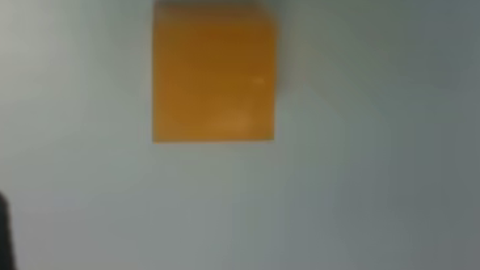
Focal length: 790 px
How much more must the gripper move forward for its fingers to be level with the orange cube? 0.12 metres.
